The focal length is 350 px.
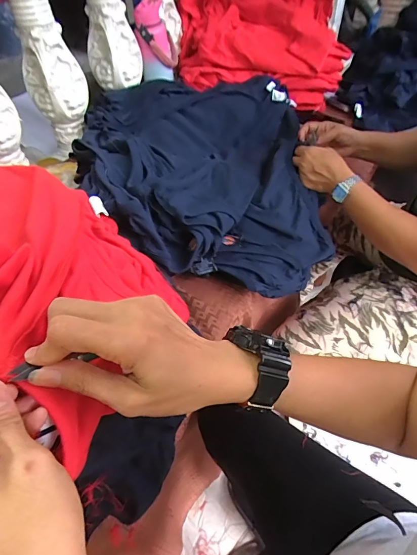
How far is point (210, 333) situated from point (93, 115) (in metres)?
0.65

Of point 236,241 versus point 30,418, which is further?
point 236,241

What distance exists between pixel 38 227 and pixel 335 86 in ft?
3.39

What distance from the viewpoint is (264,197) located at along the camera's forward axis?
0.65m

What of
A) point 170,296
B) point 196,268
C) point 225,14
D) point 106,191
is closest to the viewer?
point 170,296

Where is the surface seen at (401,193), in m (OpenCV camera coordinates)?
(0.602, -0.263, 1.105)

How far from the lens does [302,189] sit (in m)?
0.67

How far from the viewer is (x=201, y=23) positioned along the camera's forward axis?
1.13 meters

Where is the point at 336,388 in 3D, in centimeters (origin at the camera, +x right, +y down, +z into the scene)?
(10.7, 9.3, 29.6)

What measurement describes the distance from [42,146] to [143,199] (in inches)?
30.15

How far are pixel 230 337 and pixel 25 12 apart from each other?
86.1 centimetres

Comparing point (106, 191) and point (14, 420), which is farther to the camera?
point (106, 191)

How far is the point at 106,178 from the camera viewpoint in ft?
1.82

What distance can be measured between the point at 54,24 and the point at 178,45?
0.40m

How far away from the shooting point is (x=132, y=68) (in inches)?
39.21

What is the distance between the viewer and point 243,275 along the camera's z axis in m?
0.60

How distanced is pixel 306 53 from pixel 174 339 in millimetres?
1061

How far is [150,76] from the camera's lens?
1039mm

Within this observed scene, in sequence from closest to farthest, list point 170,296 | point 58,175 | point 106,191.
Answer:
point 170,296 → point 106,191 → point 58,175

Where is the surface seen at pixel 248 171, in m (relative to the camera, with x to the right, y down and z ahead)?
(0.076, -0.204, 0.676)

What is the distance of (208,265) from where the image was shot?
0.59 meters

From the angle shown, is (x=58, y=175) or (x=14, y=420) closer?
(x=14, y=420)

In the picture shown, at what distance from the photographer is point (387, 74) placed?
1.00 m
